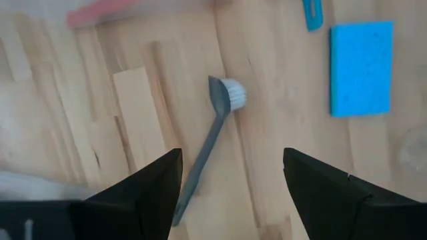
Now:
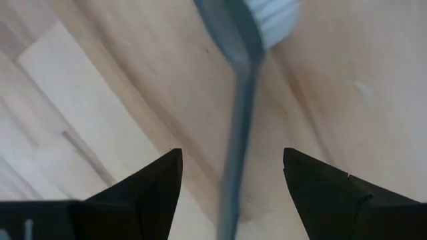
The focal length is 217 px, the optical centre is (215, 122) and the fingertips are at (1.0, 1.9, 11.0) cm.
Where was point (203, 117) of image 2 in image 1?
[194, 129]
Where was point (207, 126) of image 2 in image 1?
[194, 134]
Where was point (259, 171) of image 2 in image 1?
[212, 166]
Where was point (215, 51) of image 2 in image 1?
[210, 104]
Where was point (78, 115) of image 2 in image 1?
[129, 110]
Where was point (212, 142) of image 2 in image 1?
[194, 142]
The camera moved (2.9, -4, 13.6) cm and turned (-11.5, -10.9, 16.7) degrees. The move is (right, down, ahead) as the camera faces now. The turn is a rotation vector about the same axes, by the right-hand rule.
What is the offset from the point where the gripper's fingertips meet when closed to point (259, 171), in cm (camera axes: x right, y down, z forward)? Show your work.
Match in image 1: (212, 166)
Lens distortion: small
Without the rotation = (212, 166) rotated by (11.5, 10.9, -16.7) degrees = (259, 116)
Shift in y = 116 - 171 = -55 px
Pixels from centre = 116 - 122 = -6 px
Depth = (focal length * move down - pixels from centre * move ahead) / shift = (217 * (-4) - (-6) * 13.6) / (-55) = (-868 - (-81.6)) / (-55) = -786.4 / (-55) = 14.3 cm
Right of the camera = (x - centre x) * depth / focal length = (259 - 215) * 14.3 / 217 = 2.9 cm
Down from the camera = (y - centre y) * depth / focal length = (171 - 122) * 14.3 / 217 = 3.2 cm
Offset = (right, down, depth) - fingertips = (2.9, 3.2, 14.3) - (1.0, 1.9, 11.0) = (1.9, 1.3, 3.3) cm
Between the fingers? no
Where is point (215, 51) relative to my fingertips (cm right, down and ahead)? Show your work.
Match in image 1: (210, 104)
Lens distortion: small
Without the rotation = (210, 104) rotated by (11.5, 10.9, -16.7) degrees = (240, 55)
Shift in x = 240 - 215 = 25 px
Pixels from centre = 240 - 215 = 25 px
Depth = (focal length * move right - pixels from centre * move ahead) / shift = (217 * 2.9 - 25 * 13.6) / 25 = (629.3 - 340) / 25 = 289.3 / 25 = 11.6 cm
Right of the camera = (x - centre x) * depth / focal length = (215 - 215) * 11.6 / 217 = 0.0 cm
Down from the camera = (y - centre y) * depth / focal length = (51 - 122) * 11.6 / 217 = -3.8 cm
Offset = (right, down, depth) - fingertips = (0.0, -3.8, 11.6) - (1.0, 1.9, 11.0) = (-1.0, -5.7, 0.6) cm
Between the fingers? no
